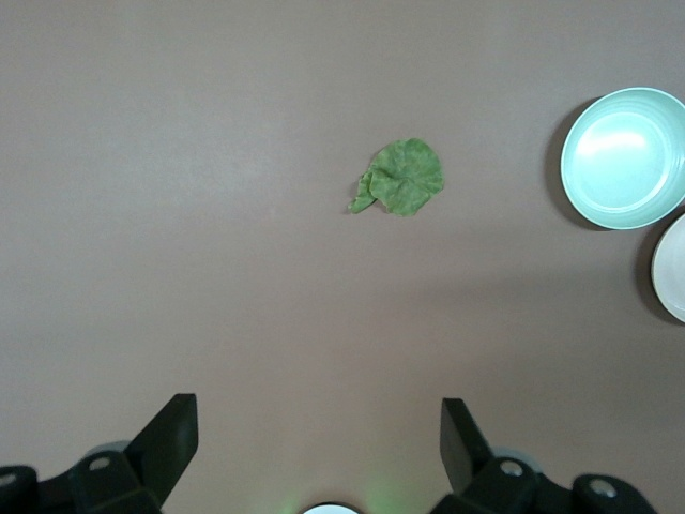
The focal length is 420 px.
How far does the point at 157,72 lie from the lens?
1.975 feet

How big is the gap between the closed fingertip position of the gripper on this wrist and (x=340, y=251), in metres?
0.488

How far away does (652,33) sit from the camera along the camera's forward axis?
1.917 ft

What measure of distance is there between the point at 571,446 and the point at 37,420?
909 millimetres

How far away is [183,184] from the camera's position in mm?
631

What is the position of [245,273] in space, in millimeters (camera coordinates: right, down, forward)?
(-158, 19, 654)

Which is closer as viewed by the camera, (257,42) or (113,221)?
(257,42)

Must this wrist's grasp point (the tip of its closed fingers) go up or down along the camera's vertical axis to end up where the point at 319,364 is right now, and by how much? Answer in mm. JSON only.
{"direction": "down", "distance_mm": 106}

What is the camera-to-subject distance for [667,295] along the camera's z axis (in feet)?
2.063

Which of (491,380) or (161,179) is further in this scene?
(491,380)

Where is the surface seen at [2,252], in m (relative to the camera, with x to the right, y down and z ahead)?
(-0.544, -0.015, 0.652)

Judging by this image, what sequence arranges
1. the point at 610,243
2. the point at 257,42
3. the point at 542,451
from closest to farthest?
1. the point at 257,42
2. the point at 610,243
3. the point at 542,451

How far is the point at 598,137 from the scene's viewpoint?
0.602 meters

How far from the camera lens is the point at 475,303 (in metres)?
0.657

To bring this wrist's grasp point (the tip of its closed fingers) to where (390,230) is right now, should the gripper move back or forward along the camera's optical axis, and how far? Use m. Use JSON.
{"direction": "forward", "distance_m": 0.475}

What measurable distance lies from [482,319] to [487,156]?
253mm

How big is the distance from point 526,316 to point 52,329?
2.520ft

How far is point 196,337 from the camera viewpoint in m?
0.674

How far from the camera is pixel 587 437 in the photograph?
693 mm

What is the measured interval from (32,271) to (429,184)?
0.641m

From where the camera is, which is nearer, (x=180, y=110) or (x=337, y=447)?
(x=180, y=110)

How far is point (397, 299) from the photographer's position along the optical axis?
65.8 cm

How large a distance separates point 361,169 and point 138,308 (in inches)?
16.51

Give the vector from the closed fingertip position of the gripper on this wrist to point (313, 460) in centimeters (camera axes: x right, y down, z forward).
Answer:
(-4.6, 28.0, 54.5)

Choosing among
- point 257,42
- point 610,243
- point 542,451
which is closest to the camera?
point 257,42

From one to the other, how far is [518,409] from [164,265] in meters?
0.624

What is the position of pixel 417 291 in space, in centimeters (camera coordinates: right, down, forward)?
(11.4, 4.7, 65.5)
